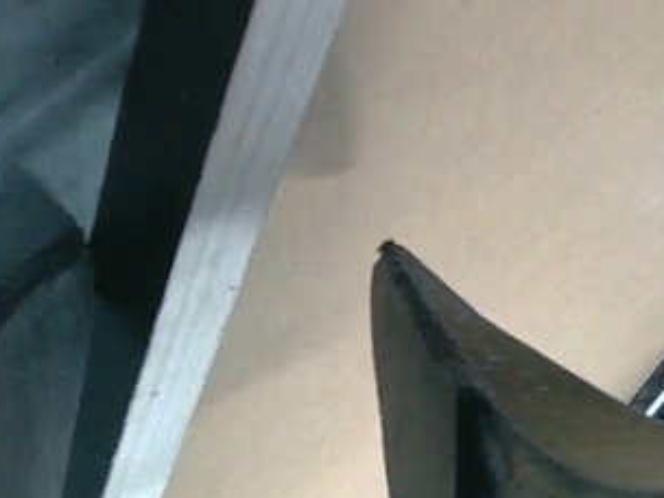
Q1. Compute the norm of the vector from point column 392, row 156 to point column 398, row 295.
A: 21 millimetres
B: 37 millimetres
C: 63 millimetres
A1. C

Q2. Estimate, in the real 3D scene, the distance from point column 140, row 359 to point column 311, row 317.
A: 129 millimetres
B: 62 millimetres
A2. B

Q3. I'm wondering how far point column 437, row 328 is from point column 267, row 173.
A: 28 millimetres
B: 19 millimetres
C: 13 millimetres
D: 40 millimetres
A3. D

Q4. point column 398, row 295 or point column 392, row 156 nearer to camera
A: point column 392, row 156
B: point column 398, row 295
A4. B

Q5. What's the z-distance of point column 140, row 359 from the camera?
A: 146 millimetres
B: 78 millimetres
C: 41 millimetres
A5. A

Q6. If I'm looking through this camera, how far away is point column 311, row 317?
A: 96 millimetres
B: 45 millimetres
C: 203 millimetres
A6. C

Q7. Range to point column 57, row 490?
A: 60 millimetres
B: 13 millimetres
C: 28 millimetres
D: 127 millimetres
A7. D

